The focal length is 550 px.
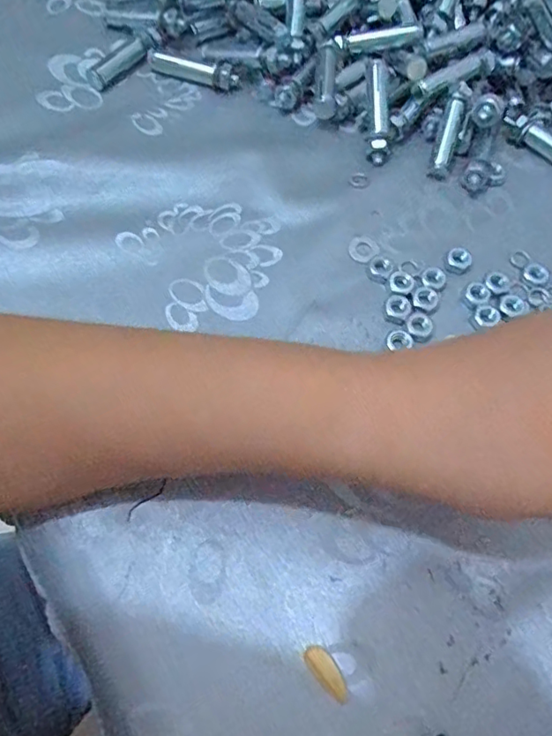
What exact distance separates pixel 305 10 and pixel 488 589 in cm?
33.1

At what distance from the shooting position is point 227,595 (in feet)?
0.698

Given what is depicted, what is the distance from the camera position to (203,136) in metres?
0.314

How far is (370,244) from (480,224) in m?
0.065

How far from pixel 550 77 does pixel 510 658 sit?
1.041 ft

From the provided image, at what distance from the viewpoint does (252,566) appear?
0.220m

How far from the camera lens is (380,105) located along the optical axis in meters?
0.306

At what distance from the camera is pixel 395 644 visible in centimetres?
21.1

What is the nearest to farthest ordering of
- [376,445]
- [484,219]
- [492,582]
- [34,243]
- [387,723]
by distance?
[376,445]
[387,723]
[492,582]
[34,243]
[484,219]

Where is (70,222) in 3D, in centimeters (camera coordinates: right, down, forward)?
(-10.3, -7.3, 27.7)

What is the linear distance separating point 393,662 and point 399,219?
0.213 m

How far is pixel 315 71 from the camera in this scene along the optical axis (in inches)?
12.72

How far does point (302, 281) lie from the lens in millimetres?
276

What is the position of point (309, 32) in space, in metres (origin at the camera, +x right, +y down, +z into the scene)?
(0.020, -0.200, 0.330)

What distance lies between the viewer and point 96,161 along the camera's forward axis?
11.42 inches

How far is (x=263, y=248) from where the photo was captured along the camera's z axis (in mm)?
283

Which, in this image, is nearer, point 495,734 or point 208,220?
point 495,734

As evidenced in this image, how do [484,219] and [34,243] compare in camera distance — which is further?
[484,219]

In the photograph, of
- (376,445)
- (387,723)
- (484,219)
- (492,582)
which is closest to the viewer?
(376,445)

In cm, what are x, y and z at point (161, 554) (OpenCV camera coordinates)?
(-4.5, 7.3, 21.6)

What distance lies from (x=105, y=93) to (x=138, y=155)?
5.8 centimetres

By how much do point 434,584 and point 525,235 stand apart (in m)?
0.192

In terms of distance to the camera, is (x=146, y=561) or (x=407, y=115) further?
(x=407, y=115)
